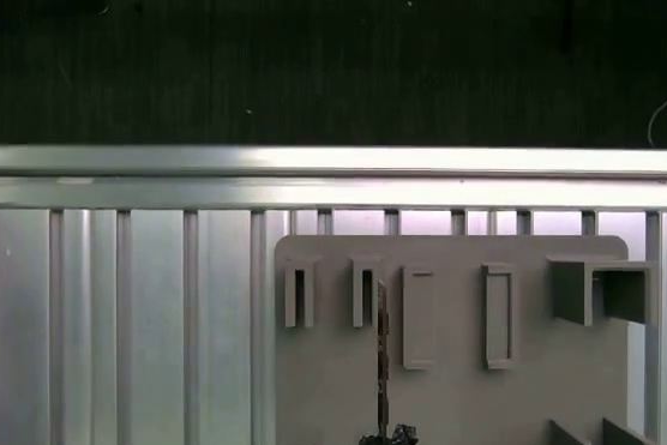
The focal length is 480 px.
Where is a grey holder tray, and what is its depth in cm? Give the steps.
Pixel: (506, 340)
Edges: (277, 381), (625, 381)
Apparent size = 625 - 277 = 348 px
Actual size ≈ 20.5 cm
Distance from the camera = focal length * actual size / apparent size = 480 * 20.5 / 348 = 28.3 cm
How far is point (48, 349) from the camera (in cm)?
27.6
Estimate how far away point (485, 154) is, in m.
0.28
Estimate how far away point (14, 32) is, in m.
1.07
